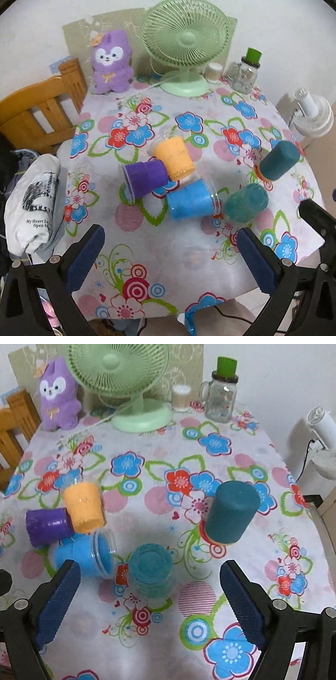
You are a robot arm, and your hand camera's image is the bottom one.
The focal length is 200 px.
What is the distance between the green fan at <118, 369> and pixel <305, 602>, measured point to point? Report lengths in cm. Roughly 54.8 cm in a straight line.
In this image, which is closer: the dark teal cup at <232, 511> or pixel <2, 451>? The dark teal cup at <232, 511>, I think.
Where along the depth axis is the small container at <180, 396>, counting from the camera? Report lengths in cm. Close to 50.8 cm.
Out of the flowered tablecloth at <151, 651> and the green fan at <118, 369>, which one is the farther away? The green fan is the more distant one.
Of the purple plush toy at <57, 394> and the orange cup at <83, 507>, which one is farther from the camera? The purple plush toy is the more distant one.
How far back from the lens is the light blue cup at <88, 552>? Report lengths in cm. Maybe 25.0 cm.
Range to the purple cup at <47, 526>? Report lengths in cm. 28.4 cm from the camera.
